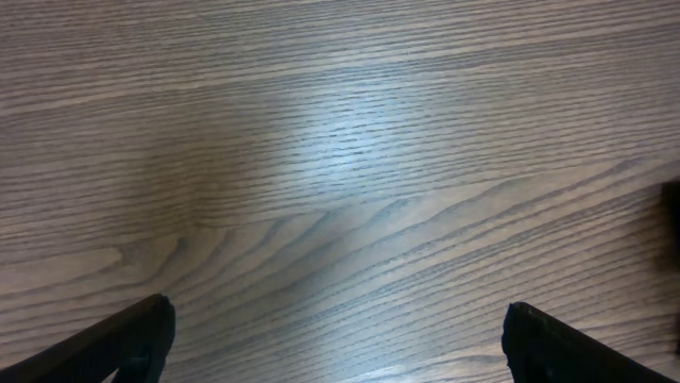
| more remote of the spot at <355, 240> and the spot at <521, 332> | the spot at <355, 240> |
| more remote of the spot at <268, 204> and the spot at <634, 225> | the spot at <634, 225> |
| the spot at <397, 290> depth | 24.2 cm |
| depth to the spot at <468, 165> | 24.2 cm |
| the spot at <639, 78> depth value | 25.6 cm |
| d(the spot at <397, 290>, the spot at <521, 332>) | 15.9 cm |
